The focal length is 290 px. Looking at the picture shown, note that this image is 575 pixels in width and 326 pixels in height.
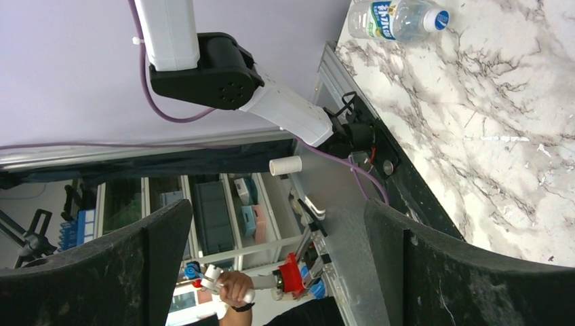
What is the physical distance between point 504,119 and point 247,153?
786 mm

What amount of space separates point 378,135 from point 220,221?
1.899 metres

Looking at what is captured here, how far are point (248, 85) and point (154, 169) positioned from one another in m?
0.720

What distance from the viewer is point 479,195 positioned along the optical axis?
422 mm

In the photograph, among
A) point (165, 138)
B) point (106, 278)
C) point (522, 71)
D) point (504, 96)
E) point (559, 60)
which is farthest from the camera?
point (165, 138)

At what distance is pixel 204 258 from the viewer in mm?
2110

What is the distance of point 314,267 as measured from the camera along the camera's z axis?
1.008 m

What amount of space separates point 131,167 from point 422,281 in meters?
1.001

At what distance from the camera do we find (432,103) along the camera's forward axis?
1.567 feet

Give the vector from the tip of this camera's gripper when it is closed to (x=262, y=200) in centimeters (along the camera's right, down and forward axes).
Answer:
(-23.2, 29.0, 240.3)

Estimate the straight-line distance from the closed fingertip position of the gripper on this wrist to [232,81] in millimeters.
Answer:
254

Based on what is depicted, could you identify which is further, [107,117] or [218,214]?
[218,214]

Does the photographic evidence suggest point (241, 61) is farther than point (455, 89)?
No

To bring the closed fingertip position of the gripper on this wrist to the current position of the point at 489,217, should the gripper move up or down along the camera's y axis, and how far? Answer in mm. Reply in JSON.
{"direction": "down", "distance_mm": 56}

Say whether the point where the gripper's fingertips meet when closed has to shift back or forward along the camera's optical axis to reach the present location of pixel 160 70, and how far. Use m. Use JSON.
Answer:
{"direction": "forward", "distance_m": 0.185}

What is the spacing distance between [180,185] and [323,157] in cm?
187.5

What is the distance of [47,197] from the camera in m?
2.281

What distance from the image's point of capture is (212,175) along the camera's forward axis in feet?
8.494

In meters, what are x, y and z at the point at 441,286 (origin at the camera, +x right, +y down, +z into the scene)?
(0.040, 0.032, 0.077)

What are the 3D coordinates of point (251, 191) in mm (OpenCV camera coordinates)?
(-336, 238, 2619)

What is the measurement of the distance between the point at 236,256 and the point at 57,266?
225.2 cm

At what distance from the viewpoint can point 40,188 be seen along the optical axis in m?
2.304

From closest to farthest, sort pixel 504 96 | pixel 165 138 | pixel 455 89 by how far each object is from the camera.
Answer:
pixel 504 96, pixel 455 89, pixel 165 138

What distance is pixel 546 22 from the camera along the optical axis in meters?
0.318

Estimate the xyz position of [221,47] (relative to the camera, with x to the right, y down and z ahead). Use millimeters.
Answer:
(-88, -151, 378)

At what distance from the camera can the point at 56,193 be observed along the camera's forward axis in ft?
7.587

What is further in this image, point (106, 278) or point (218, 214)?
point (218, 214)
